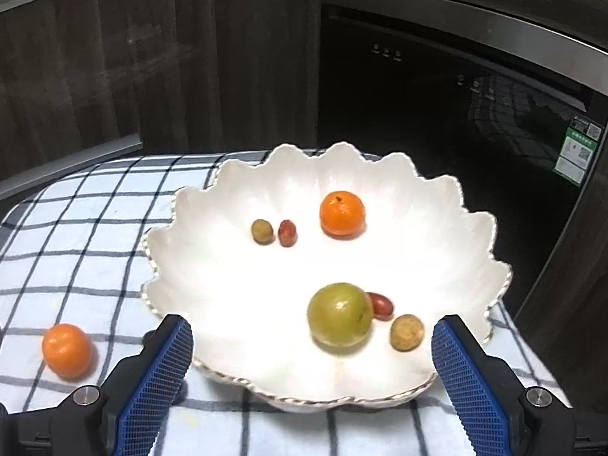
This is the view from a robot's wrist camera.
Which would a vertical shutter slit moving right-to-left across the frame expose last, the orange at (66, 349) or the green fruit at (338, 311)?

The orange.

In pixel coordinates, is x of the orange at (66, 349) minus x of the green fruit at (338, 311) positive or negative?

Negative.

